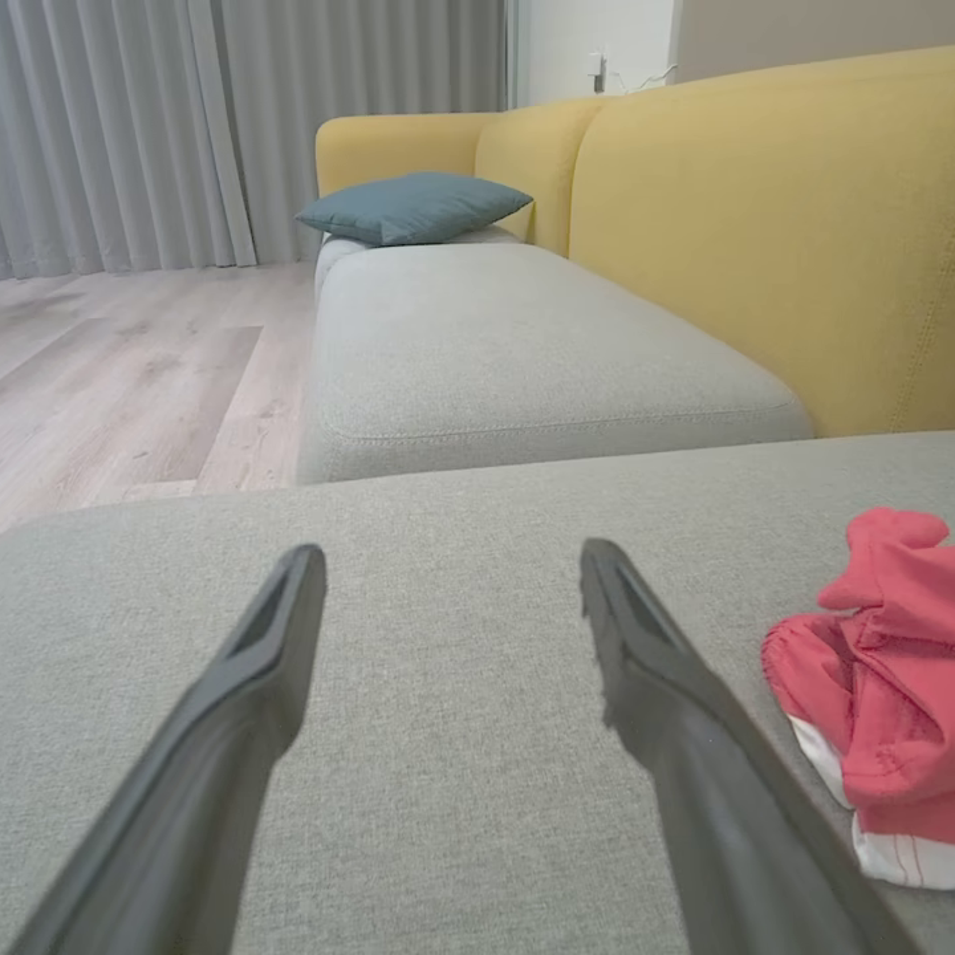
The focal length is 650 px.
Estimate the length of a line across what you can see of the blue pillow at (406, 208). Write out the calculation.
Real span: about 65.5 cm
Opposite edges: (297, 216), (531, 201)
Apparent span = sqrt((531 - 297)^2 + (216 - 201)^2) = 234 px
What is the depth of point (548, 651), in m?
0.297
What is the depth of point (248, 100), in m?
3.168
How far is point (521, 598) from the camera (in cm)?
33.0
